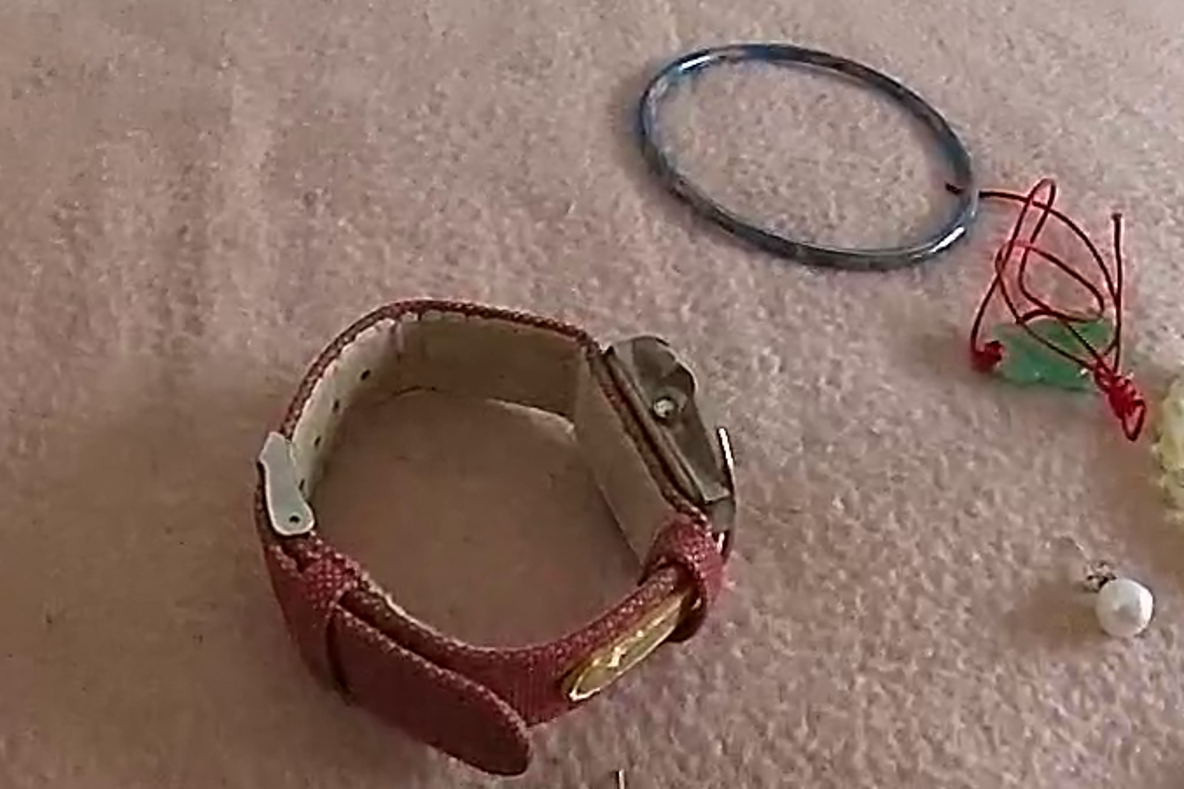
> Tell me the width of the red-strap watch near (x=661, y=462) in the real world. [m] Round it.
Around 0.06 m.
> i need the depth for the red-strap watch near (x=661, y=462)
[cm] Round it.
Around 13 cm.
